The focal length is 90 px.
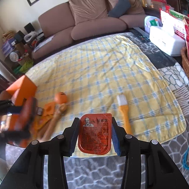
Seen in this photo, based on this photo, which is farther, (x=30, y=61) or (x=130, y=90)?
(x=30, y=61)

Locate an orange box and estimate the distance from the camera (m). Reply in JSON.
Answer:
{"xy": [22, 88], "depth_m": 0.272}

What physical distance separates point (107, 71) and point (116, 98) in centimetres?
11.0

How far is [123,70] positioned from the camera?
279 mm

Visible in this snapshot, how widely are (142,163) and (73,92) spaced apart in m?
0.281

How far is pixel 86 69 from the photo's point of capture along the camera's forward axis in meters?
0.329

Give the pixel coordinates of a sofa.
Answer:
(89, 19)

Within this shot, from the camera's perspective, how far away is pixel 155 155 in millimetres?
46

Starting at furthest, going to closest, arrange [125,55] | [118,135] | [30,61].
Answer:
[30,61] → [125,55] → [118,135]

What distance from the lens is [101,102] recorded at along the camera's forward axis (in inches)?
9.38

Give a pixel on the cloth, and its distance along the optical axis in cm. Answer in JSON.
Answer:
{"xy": [103, 70], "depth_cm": 30.3}

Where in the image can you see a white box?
(167,39)

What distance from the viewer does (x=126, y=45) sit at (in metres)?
0.354

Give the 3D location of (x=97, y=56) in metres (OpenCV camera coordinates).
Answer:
(0.015, -0.161, 0.357)

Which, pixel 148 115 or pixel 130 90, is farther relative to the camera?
pixel 130 90

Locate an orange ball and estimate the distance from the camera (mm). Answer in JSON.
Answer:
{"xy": [61, 97], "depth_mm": 252}

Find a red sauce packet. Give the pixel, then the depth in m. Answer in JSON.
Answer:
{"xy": [94, 134], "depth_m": 0.099}

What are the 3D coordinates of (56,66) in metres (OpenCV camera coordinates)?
(-0.190, -0.142, 0.409)

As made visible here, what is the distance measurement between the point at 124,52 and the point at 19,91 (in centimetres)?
44.8

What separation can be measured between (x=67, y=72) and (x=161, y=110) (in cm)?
35.5

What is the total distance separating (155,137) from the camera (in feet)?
0.487

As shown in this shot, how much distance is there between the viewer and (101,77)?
28.7cm

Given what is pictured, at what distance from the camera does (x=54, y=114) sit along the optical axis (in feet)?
0.830
